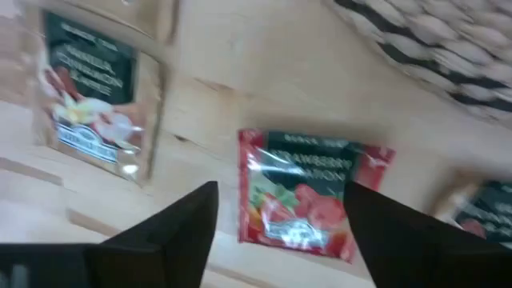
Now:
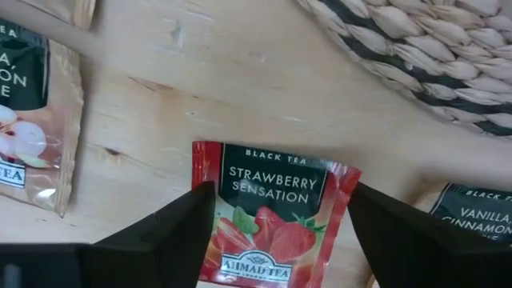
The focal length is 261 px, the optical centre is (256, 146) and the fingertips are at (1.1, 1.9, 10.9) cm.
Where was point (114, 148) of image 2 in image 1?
[182, 135]
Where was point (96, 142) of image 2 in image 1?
[169, 130]
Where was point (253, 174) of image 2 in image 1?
[291, 155]
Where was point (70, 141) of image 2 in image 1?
[149, 129]
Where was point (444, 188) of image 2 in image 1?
[480, 183]
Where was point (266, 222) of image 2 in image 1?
[304, 196]
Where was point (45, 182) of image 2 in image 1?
[131, 159]
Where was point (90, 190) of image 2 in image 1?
[163, 167]
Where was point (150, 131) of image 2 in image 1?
[210, 122]
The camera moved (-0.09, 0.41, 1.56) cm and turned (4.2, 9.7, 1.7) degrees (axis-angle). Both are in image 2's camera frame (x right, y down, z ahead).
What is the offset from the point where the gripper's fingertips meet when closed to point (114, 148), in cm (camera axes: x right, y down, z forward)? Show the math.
Match in image 1: (182, 135)
Lens distortion: small, but the shift is too small to rely on once the turn is undone
Estimated depth: about 9.5 cm
Right of the camera = (x - centre x) * depth / focal length = (114 - 256) * 9.5 / 261 = -5.2 cm
Down from the camera = (y - centre y) * depth / focal length = (148 - 146) * 9.5 / 261 = 0.1 cm
From the fingertips = (right, down, depth) - fingertips = (-5.2, 0.1, 9.5) - (1.1, 1.9, 10.9) = (-6.3, -1.8, -1.4) cm
Between the fingers? no
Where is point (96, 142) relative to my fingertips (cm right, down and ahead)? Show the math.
Match in image 1: (169, 130)
Lens distortion: small, but the shift is too small to rely on once the turn is undone
Estimated depth: about 9.4 cm
Right of the camera = (x - centre x) * depth / focal length = (96 - 256) * 9.4 / 261 = -5.8 cm
Down from the camera = (y - centre y) * depth / focal length = (142 - 146) * 9.4 / 261 = -0.1 cm
From the fingertips = (right, down, depth) - fingertips = (-5.8, -0.1, 9.4) - (1.1, 1.9, 10.9) = (-6.9, -2.0, -1.5) cm
Between the fingers? no
